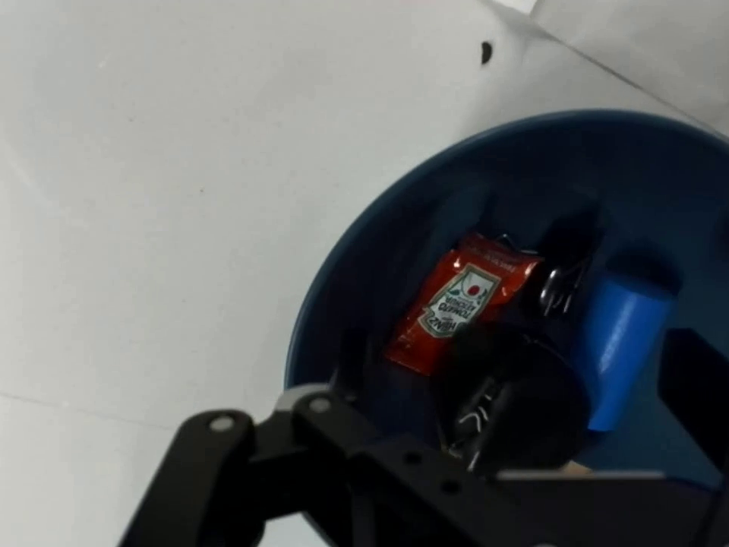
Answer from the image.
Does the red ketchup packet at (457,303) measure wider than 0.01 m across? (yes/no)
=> Yes.
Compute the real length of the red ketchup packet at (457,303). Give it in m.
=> I'd guess 0.064 m.
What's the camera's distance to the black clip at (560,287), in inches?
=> 8.3 in, roughly.
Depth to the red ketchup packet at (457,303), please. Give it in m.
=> Close to 0.211 m.
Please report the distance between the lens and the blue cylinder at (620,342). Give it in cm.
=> Around 20.9 cm.
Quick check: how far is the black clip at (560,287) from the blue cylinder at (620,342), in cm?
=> Straight line: 3.0 cm.
